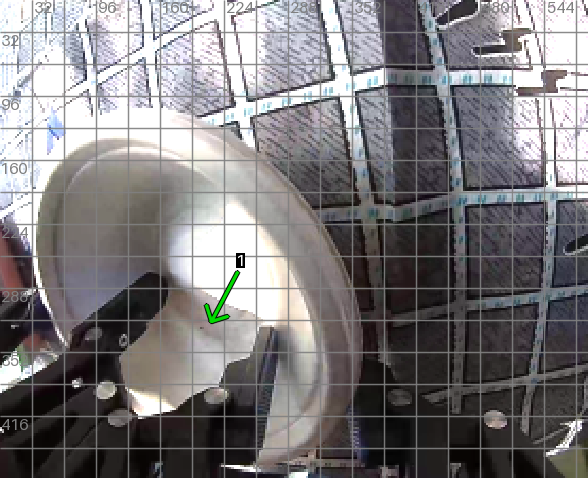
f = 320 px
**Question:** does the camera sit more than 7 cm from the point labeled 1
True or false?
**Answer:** true

